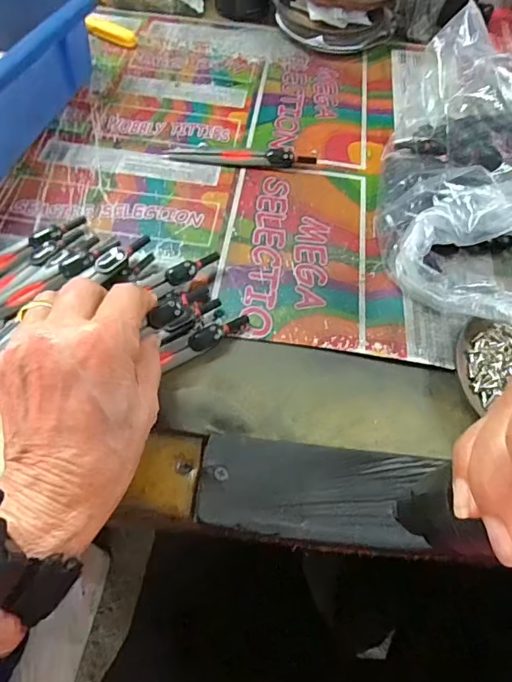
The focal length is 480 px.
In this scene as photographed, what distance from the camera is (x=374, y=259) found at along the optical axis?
363mm

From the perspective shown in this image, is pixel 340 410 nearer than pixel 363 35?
Yes

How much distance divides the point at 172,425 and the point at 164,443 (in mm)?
11

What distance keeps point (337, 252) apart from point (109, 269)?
168 millimetres

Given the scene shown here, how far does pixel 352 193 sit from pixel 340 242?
6.0 cm

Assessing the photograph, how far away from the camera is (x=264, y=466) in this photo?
0.268 metres

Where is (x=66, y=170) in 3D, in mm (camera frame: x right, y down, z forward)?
(-159, -144, 397)

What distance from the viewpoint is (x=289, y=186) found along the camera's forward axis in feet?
1.316

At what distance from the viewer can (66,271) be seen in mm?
316

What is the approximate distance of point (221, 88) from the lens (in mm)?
474

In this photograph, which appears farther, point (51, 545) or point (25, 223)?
point (25, 223)

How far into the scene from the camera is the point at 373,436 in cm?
28.9

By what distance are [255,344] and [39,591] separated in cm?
18.0

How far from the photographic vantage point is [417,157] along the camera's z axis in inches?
16.16

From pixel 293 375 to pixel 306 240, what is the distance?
0.396ft

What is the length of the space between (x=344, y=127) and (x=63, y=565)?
421 mm

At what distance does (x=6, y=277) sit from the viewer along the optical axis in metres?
0.329

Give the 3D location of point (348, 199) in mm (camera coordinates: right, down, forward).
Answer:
(77, -119, 399)

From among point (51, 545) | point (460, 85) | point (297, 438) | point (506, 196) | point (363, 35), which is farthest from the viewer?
point (363, 35)

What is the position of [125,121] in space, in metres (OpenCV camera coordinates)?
(-0.121, -0.204, 0.436)

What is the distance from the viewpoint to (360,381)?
0.310 meters

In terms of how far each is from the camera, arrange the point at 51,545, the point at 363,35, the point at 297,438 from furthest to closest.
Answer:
the point at 363,35 → the point at 297,438 → the point at 51,545

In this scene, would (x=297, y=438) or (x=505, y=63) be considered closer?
(x=297, y=438)
